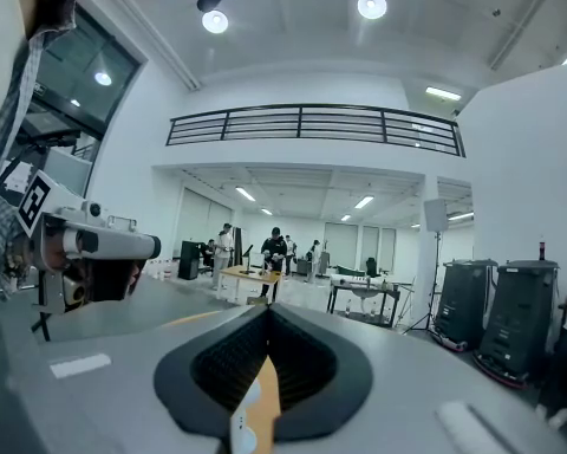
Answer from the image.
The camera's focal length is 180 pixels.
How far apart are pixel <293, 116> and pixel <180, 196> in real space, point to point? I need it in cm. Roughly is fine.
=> 294 cm
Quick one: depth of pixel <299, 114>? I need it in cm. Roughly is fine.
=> 250 cm
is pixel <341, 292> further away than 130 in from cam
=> Nope
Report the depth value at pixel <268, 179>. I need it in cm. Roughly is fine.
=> 353 cm
